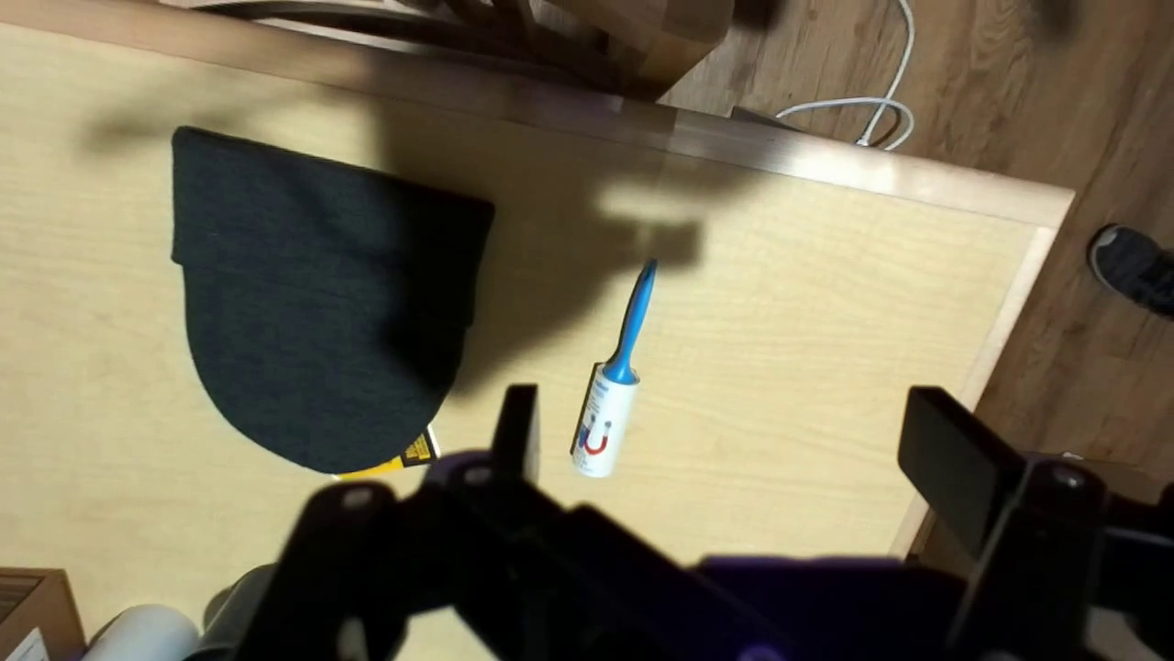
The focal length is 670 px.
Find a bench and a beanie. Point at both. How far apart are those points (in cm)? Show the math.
Bench: pixel (779, 413), depth ≈ 51.3 cm
Beanie: pixel (321, 302), depth ≈ 44.7 cm
Offset in the image plane ≈ 33.3 cm
Depth offset = 51.3 − 44.7 = 6.6 cm
Total distance = √(offset in the image plane² + depth offset²) = √(33.3² + 6.6²) = 33.9 cm
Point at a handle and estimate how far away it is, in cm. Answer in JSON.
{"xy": [632, 322], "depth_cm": 47.2}
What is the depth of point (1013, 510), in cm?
9.8
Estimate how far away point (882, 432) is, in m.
0.522
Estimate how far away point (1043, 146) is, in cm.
123.1
